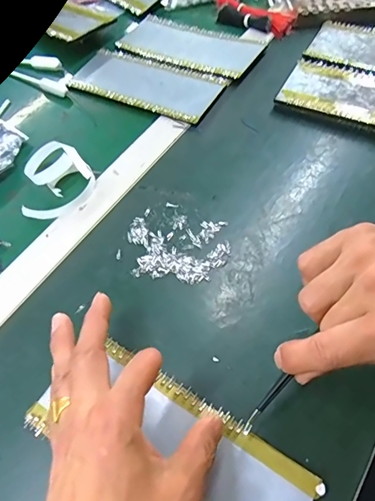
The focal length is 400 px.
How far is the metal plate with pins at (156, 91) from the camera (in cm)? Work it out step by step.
Edges: (83, 65), (212, 103)
Actual size ≈ 17.2 cm
Size in pixels = √((212 − 83)² + (103 − 65)²) = 134 px
Distance = focal length × actual size ÷ size in pixels = 400 × 17.2 ÷ 134 = 51.3 cm
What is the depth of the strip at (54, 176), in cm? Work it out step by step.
Edges: (54, 140), (54, 219)
Actual size ≈ 8.3 cm
Size in pixels = 219 − 140 = 79 px
Distance = focal length × actual size ÷ size in pixels = 400 × 8.3 ÷ 79 = 42.0 cm
